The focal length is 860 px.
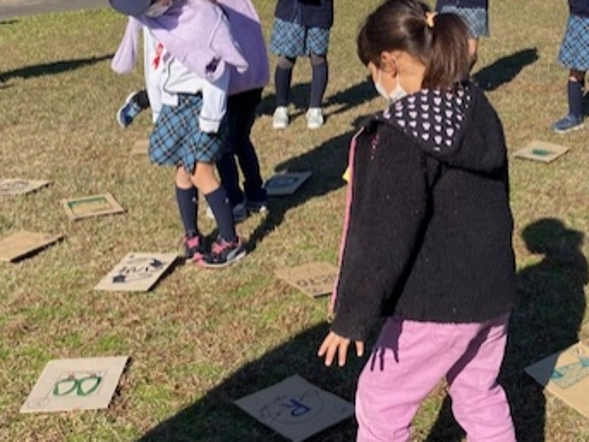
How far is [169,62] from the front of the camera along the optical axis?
3981mm

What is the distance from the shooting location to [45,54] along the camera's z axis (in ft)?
34.6

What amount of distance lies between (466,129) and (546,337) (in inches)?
67.7

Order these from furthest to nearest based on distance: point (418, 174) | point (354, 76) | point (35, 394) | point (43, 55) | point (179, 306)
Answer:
1. point (43, 55)
2. point (354, 76)
3. point (179, 306)
4. point (35, 394)
5. point (418, 174)

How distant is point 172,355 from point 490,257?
5.86 ft

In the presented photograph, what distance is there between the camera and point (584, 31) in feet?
20.6

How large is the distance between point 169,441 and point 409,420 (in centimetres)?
104

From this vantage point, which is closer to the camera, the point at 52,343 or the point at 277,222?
the point at 52,343

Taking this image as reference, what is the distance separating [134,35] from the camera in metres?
4.26

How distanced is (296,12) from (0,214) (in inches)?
103

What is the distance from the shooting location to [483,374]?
2391 mm

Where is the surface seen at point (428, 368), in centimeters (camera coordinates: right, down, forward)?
(36, 40, 232)

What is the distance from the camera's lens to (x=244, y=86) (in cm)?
452

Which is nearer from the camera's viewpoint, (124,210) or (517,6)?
(124,210)

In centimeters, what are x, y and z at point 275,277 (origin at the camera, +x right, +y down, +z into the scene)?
(-9, 27, 424)

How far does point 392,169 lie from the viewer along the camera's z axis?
209 centimetres

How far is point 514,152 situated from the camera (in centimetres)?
607

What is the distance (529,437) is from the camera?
9.64ft

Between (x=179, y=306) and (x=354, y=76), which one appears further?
(x=354, y=76)

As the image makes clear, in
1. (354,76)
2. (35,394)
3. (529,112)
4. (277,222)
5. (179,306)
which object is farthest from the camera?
(354,76)

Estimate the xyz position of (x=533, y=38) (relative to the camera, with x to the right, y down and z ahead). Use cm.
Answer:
(304, -232, 1065)

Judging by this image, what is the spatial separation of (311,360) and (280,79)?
12.1 feet

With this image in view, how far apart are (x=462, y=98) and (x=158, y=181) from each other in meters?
3.87
